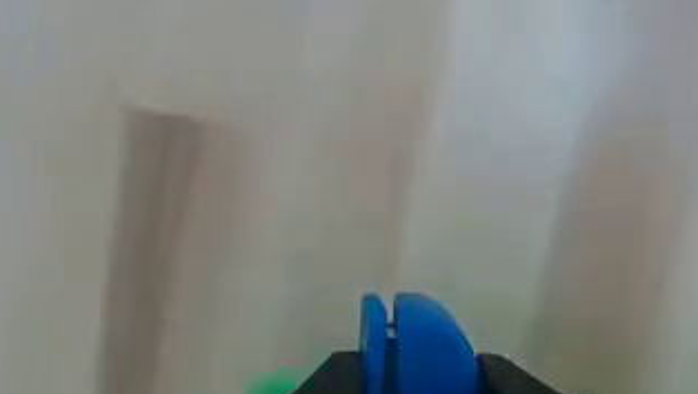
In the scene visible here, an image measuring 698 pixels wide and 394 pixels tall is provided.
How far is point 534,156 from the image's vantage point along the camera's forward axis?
0.208 meters

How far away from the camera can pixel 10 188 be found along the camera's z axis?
216mm

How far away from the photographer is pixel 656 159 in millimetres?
206

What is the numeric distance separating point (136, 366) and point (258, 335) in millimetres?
40

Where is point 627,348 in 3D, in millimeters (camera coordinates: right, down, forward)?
(83, 45, 212)

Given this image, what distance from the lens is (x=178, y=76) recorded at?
210 mm

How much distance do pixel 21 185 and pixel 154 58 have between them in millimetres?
56

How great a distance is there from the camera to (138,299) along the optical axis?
21.8cm

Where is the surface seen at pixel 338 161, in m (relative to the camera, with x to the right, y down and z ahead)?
(-0.003, -0.010, 0.210)

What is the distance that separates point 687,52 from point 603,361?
0.091 metres

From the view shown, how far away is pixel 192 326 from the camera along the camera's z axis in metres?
0.218

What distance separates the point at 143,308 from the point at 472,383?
0.480 feet

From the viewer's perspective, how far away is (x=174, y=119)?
21.2cm

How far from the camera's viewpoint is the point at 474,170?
0.684 ft

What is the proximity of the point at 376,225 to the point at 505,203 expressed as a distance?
0.124ft

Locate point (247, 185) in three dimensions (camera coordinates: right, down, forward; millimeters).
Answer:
(-30, -3, 212)

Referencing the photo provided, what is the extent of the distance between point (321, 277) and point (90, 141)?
79 mm

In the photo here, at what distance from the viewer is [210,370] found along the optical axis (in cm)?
21.9
